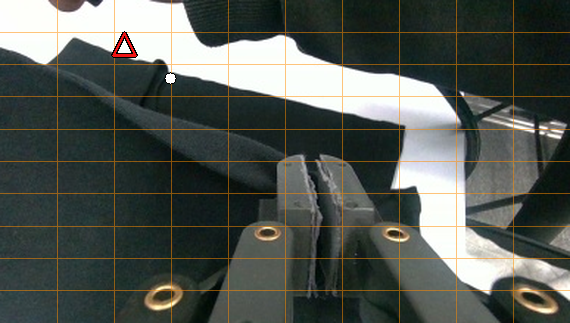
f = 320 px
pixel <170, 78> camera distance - 11.4 inches
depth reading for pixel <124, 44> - 12.9 inches
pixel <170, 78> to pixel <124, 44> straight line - 3.4 inches
